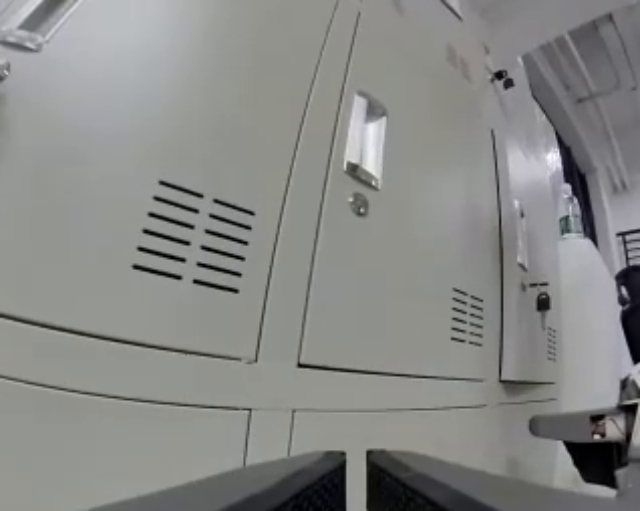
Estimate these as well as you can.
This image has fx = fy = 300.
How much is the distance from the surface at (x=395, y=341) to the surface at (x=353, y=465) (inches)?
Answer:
About 4.4 in
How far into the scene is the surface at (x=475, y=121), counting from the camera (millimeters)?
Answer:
About 446 mm
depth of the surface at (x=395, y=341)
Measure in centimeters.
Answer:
About 25.5 cm
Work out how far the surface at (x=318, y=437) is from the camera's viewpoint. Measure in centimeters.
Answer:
About 19.7 cm
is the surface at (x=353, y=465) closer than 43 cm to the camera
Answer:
Yes
